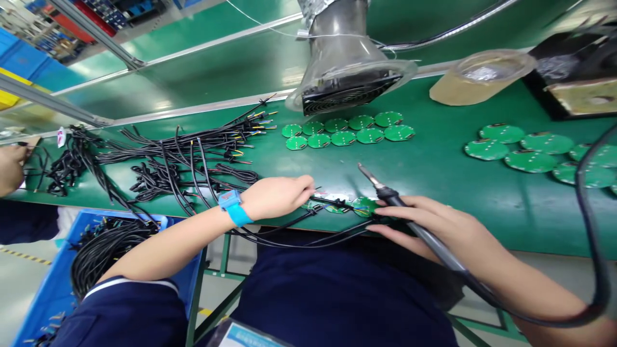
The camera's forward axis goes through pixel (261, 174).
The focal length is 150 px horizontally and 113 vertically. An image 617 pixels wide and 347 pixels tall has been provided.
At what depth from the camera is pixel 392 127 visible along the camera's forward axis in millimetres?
281

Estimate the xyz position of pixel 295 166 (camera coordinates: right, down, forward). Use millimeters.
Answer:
(69, -21, 309)

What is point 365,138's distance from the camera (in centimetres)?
28.7

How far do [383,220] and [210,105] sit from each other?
1.772 feet

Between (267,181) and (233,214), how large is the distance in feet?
0.24

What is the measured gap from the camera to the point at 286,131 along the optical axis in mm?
343

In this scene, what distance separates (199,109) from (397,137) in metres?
0.50

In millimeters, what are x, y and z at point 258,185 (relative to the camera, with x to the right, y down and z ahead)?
(-4, 22, 214)

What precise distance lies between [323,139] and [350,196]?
154 mm

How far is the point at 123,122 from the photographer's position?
583 mm

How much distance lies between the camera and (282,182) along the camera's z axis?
0.692 feet

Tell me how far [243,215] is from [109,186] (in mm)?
503

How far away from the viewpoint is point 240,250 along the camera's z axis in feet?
3.39

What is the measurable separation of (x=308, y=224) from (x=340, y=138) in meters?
0.23

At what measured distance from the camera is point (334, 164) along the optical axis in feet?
0.95

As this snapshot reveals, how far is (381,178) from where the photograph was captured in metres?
0.26

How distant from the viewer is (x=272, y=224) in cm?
28.7

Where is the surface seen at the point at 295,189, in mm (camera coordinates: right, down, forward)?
(46, 27, 205)
